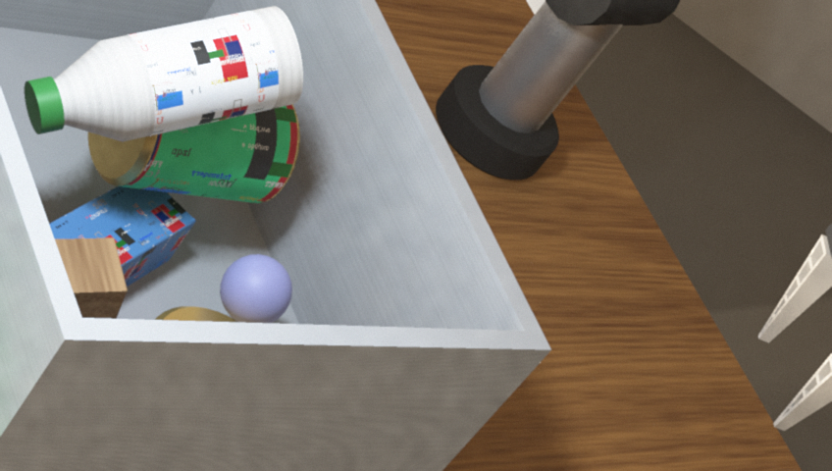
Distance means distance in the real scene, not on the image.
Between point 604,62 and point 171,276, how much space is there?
7.580 feet

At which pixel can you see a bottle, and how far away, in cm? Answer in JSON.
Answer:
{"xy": [174, 78], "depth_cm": 107.9}

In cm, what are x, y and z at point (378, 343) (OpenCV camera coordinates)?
(-1.9, 5.5, 100.6)

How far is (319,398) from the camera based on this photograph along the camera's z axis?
1025mm

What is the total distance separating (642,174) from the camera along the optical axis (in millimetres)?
3264

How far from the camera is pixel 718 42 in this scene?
3.71 meters

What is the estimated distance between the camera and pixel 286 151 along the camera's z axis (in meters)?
1.19

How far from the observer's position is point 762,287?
3.23m

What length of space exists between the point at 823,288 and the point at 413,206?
33.0 cm

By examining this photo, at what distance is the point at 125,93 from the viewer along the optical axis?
1.07 metres

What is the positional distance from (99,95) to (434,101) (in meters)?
0.47

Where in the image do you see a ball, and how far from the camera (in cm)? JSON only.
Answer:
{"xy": [256, 289], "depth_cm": 114.6}

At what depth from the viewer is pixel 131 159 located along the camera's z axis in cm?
114.0

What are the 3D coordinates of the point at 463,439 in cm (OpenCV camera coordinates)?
(2.7, 11.7, 112.5)

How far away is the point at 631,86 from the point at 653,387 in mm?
2077

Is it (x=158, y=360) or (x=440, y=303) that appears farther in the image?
(x=440, y=303)

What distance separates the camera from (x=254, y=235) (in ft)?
4.20

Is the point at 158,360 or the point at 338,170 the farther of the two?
the point at 338,170

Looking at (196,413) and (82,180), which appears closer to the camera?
(196,413)
